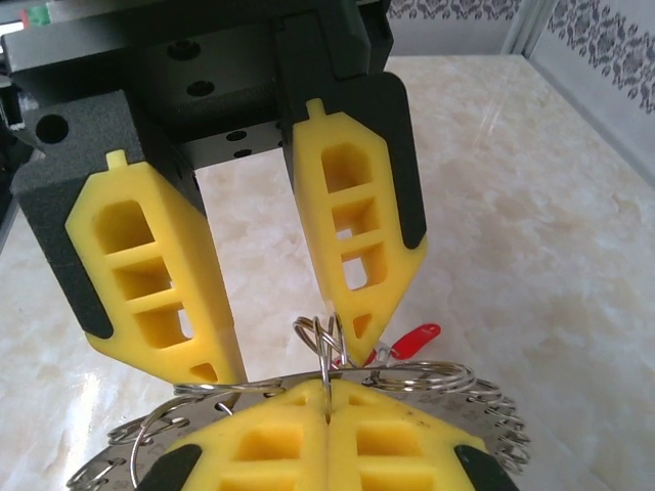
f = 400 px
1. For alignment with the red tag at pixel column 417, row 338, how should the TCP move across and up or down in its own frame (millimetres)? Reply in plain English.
Aligning the claw with the red tag at pixel column 417, row 338 in the end effector's frame takes 72 millimeters to the right and 132 millimeters down.
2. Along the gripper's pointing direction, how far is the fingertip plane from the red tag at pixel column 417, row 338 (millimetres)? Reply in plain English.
The forward distance from the fingertips along the gripper's axis to the red tag at pixel column 417, row 338 is 191 millimeters.
